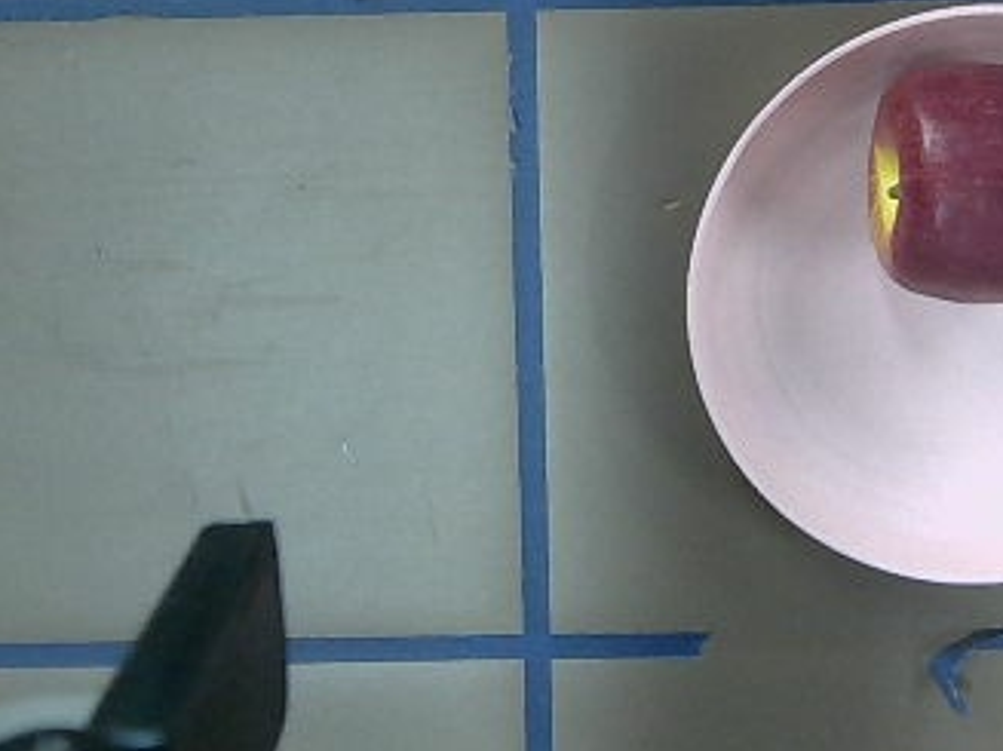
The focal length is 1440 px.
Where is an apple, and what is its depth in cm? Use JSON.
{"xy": [992, 154], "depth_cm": 41.6}
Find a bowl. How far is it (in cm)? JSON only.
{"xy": [964, 446], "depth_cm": 50.3}
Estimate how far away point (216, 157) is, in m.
0.494
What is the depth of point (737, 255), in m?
0.483
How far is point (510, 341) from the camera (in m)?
0.505
